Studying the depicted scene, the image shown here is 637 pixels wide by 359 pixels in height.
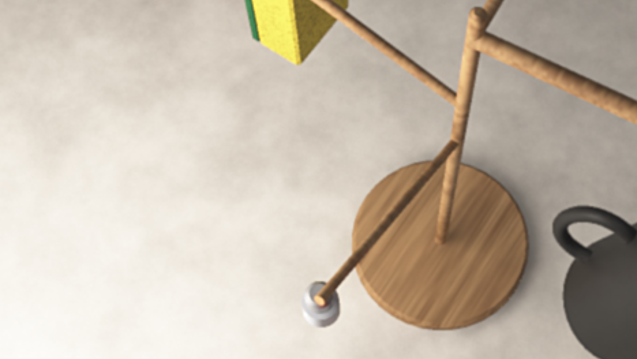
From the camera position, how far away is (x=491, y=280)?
0.764 metres

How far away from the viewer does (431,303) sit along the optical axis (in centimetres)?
75.9

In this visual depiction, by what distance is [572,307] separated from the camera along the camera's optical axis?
25.12 inches

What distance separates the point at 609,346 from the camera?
0.615 metres

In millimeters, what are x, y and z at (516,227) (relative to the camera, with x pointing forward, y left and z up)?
(779, -153, -37)

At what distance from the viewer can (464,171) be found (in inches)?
31.49

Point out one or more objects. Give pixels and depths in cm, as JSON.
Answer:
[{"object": "plug", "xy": [318, 310], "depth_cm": 53.3}]

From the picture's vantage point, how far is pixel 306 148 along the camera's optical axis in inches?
32.70

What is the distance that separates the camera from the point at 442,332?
0.765m

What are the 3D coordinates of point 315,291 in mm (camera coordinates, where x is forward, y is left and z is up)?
(532, 1, -58)

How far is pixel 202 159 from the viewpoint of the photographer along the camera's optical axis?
32.74 inches
